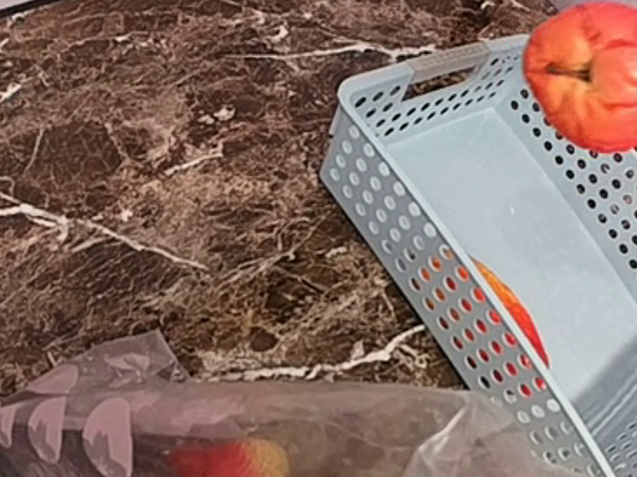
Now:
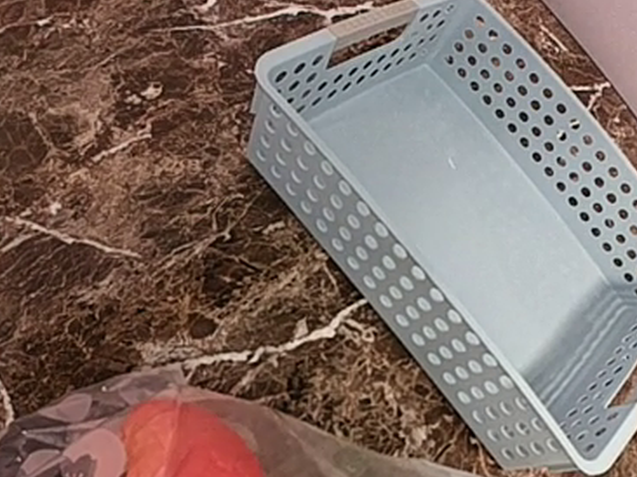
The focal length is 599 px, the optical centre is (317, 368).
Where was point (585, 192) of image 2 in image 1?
[636, 240]
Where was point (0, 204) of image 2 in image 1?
[73, 207]
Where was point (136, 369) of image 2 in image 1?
[197, 375]
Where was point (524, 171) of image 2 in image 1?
[579, 217]
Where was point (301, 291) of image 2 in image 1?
[360, 314]
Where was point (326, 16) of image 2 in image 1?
[391, 55]
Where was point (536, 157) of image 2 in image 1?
[591, 204]
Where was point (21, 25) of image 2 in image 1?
[100, 39]
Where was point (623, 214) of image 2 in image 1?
out of view
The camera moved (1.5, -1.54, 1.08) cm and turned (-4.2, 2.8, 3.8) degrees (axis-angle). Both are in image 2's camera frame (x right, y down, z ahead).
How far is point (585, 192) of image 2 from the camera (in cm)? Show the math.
Same point in image 1: (636, 240)
Lens distortion: too large to triangulate
Depth by eye: about 41.4 cm
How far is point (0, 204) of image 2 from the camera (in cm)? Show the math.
Same point in image 1: (73, 207)
Lens distortion: too large to triangulate
Depth by eye: about 31.7 cm
